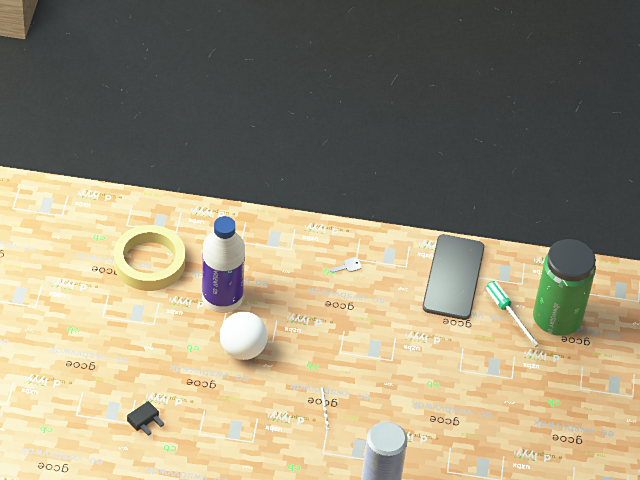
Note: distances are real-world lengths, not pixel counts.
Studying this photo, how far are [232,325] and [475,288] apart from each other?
0.375 metres

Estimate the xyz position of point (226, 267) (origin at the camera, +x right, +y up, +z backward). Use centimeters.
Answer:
(-13.0, -3.8, -290.4)

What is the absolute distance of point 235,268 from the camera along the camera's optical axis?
9.558ft

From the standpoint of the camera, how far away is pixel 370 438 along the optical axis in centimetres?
270.4

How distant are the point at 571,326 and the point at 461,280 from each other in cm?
17.7

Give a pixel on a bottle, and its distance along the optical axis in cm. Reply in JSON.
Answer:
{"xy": [223, 267], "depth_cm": 290.3}

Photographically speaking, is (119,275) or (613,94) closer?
(119,275)

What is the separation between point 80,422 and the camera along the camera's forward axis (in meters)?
2.854

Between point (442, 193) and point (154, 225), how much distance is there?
1.110 metres

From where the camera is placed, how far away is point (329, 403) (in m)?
2.897

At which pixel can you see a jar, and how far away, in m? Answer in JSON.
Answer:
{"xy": [564, 287], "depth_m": 2.900}

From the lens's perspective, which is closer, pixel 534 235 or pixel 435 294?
pixel 435 294

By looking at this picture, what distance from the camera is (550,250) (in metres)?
2.908

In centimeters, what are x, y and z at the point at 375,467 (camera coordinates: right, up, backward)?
(7.2, -29.6, -272.1)

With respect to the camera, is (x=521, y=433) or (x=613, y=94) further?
(x=613, y=94)

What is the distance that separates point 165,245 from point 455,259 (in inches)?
16.71

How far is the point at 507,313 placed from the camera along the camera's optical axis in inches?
118.61

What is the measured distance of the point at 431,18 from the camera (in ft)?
14.258

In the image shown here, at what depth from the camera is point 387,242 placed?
3.083 meters
